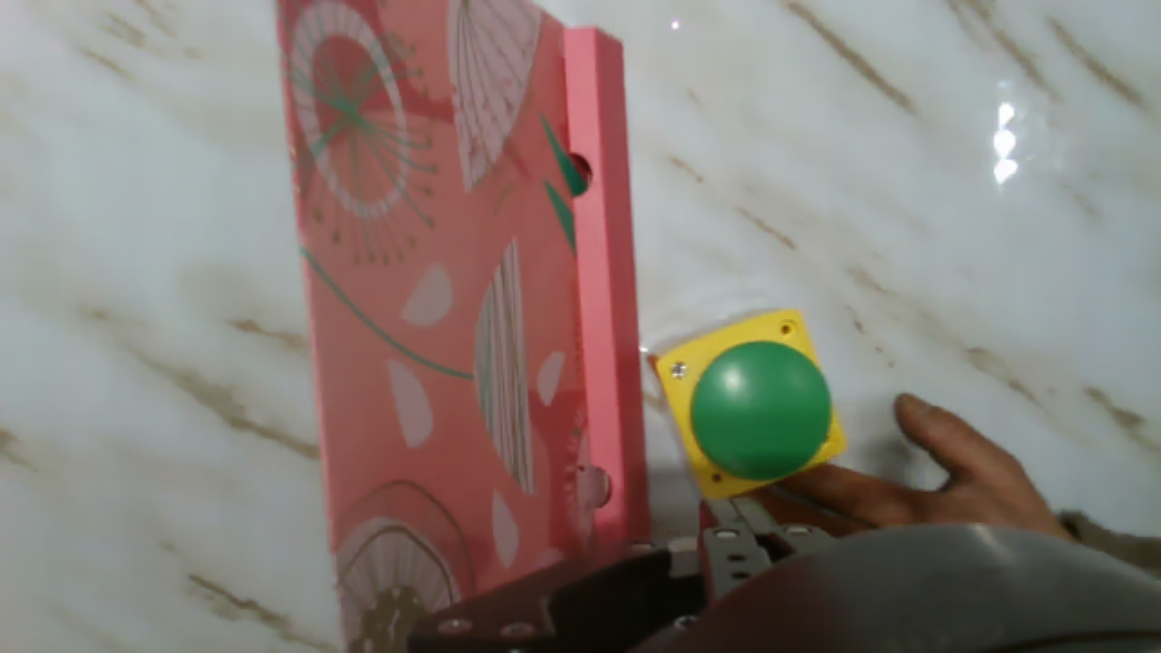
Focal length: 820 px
**How broad is the button (cm)?**
Approximately 5.9 cm.

**What distance is the button from the camera at (cm)?**
Approximately 35.1 cm.

